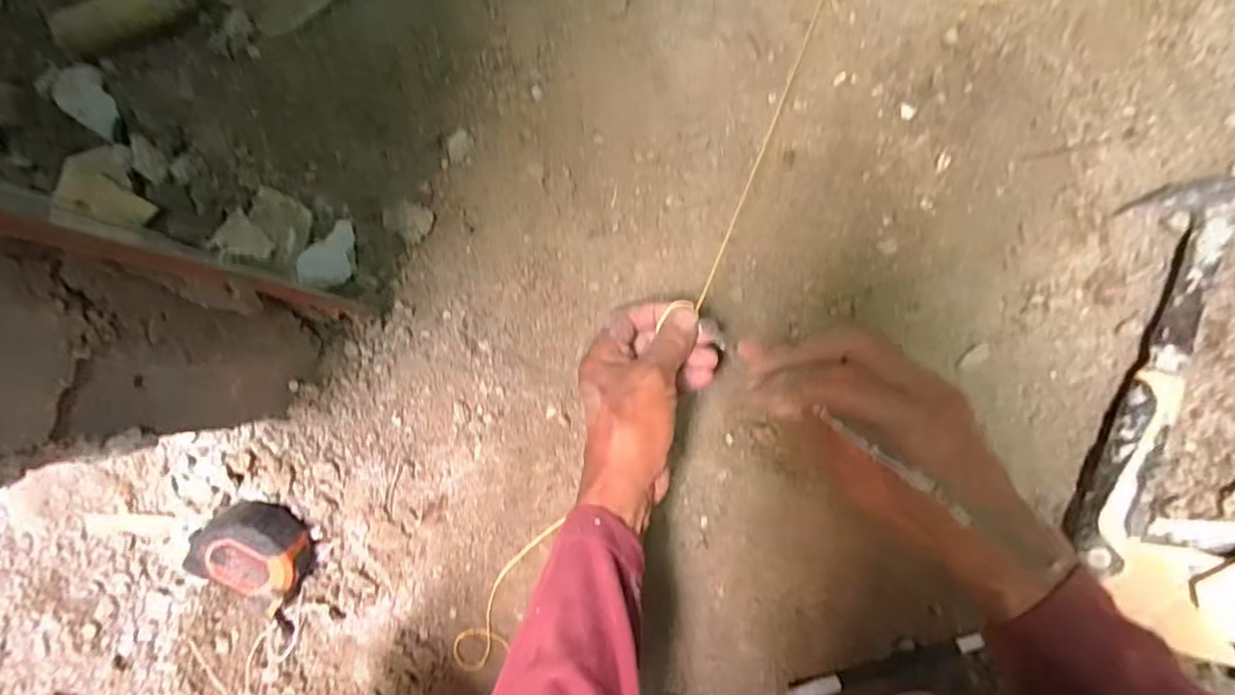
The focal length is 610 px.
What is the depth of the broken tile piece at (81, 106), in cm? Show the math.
Edge pixels: (57, 74), (120, 120)
Real size ≈ 7.1 cm
Apparent size = √((120 - 57)² + (120 - 74)²) = 78 px
Depth = focal length · real size / apparent size = 610 · 7.1 / 78 = 55.5 cm
